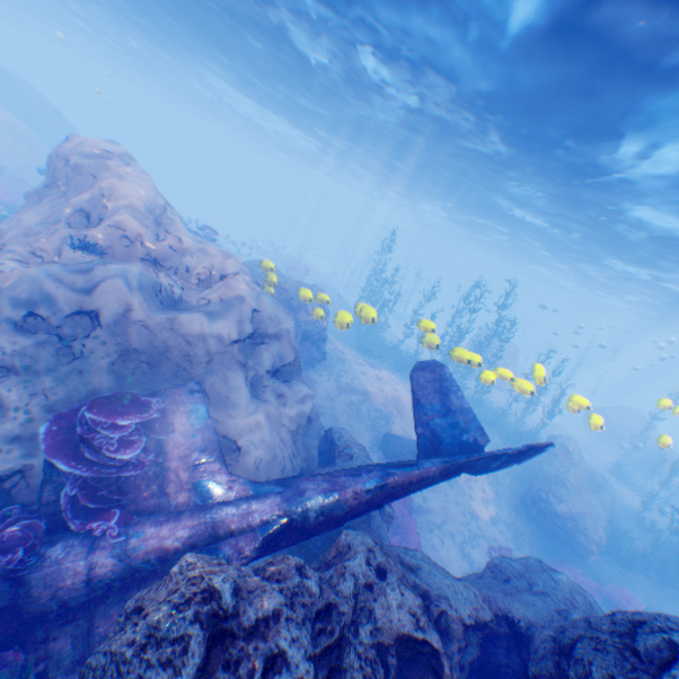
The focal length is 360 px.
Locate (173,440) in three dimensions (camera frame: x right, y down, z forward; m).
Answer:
(-2.83, 1.73, 6.16)

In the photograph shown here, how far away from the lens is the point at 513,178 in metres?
19.4

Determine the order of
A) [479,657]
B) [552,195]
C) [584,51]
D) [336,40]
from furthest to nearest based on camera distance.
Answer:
1. [552,195]
2. [336,40]
3. [584,51]
4. [479,657]

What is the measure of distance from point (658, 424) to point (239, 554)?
9353cm

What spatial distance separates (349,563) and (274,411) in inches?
171

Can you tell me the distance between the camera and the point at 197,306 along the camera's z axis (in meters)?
8.26

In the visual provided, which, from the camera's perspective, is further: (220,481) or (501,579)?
(501,579)

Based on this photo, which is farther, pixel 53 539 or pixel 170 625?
pixel 53 539

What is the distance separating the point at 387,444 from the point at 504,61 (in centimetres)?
1352

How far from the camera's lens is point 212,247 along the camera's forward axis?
1041 centimetres

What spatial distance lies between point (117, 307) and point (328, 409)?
29.0 feet

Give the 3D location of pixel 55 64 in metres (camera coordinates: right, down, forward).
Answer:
(-61.80, -59.75, 80.90)

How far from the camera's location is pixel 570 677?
345 cm

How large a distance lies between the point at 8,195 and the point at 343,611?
2661cm

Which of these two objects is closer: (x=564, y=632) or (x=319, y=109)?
(x=564, y=632)

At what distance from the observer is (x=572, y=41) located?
29.4 ft

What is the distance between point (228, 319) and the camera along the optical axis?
8.34 meters

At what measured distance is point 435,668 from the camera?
165 inches

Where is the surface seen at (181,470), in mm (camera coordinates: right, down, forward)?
(-2576, 2145, 5871)

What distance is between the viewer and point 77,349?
712cm

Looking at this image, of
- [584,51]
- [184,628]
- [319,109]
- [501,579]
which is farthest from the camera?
[319,109]

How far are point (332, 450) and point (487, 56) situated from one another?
12.5 m

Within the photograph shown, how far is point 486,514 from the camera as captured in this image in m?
14.9
